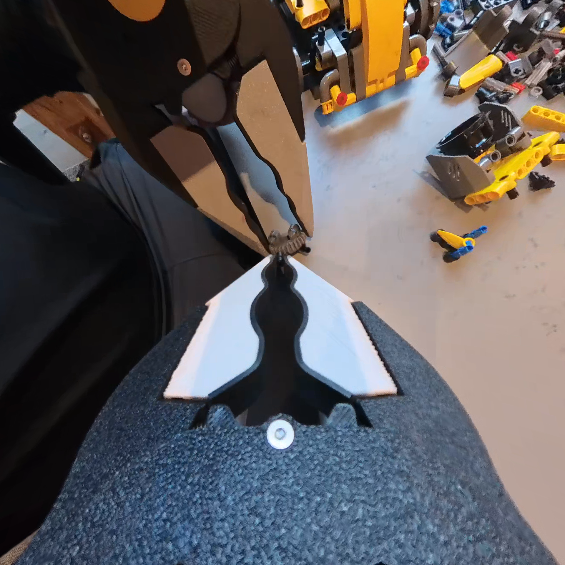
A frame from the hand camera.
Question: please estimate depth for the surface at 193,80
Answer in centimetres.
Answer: 11.0 cm.

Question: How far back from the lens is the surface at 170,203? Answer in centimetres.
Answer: 30.9 cm.

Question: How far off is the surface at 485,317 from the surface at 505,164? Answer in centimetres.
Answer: 10.8 cm.

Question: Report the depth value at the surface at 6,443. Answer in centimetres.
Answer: 16.9 cm.

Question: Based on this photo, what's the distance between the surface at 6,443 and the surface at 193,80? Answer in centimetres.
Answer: 26.8 cm.

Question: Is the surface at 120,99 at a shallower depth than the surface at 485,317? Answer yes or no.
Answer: Yes.

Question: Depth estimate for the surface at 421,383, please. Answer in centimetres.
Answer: 6.6 cm.

